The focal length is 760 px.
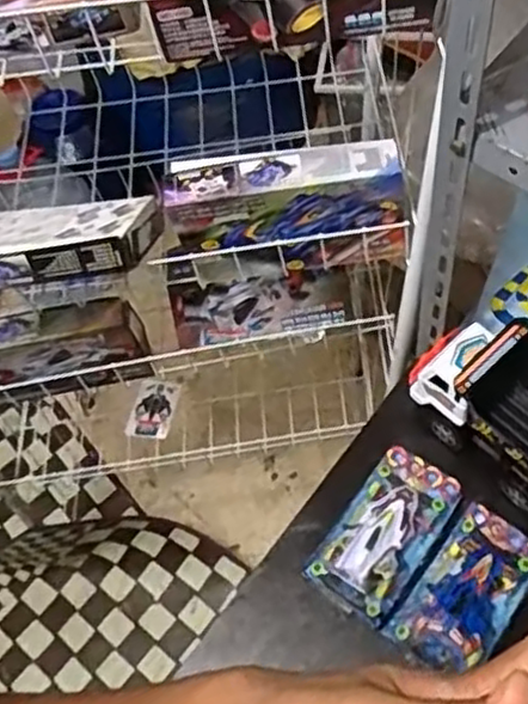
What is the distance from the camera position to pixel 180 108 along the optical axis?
103.6cm

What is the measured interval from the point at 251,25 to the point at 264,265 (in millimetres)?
294

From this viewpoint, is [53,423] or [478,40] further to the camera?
[53,423]

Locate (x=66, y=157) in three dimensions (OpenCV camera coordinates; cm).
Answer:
(-27.0, -27.4, 108.6)

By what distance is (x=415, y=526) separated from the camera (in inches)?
33.34

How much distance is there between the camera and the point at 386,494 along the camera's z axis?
0.868 meters

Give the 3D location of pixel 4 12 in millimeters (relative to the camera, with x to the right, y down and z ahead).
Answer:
(-206, -273, 618)

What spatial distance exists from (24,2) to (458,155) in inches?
14.84

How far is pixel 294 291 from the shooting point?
1.006m

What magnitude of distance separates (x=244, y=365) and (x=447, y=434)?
887mm

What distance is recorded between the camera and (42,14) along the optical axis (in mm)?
610

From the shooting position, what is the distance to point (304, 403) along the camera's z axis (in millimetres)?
1707

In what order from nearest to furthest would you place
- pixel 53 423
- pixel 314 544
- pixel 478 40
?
pixel 478 40
pixel 314 544
pixel 53 423

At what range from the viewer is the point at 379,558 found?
0.817 meters

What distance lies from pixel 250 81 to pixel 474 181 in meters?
0.516

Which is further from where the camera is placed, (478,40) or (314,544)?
(314,544)

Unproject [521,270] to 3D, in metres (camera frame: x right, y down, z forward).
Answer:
(0.311, -0.097, 0.882)

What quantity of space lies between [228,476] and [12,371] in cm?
75.8

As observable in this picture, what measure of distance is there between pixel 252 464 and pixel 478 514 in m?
0.909

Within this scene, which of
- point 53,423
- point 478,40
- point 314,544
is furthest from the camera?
point 53,423

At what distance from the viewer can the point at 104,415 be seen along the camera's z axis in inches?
69.83

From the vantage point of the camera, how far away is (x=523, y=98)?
59.7 cm
